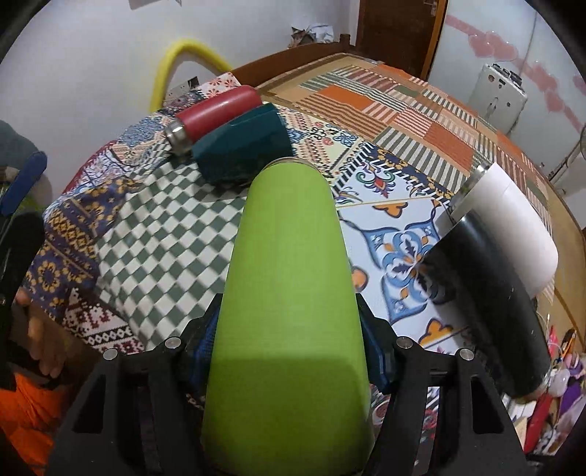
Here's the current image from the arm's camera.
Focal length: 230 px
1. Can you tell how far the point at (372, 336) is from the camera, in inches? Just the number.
3.1
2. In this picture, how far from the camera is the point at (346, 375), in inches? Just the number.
2.5
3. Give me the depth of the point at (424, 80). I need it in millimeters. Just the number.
1253
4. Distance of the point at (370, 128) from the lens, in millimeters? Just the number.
560
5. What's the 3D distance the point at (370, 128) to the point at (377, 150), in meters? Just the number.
0.390
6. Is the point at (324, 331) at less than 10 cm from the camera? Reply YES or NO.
YES
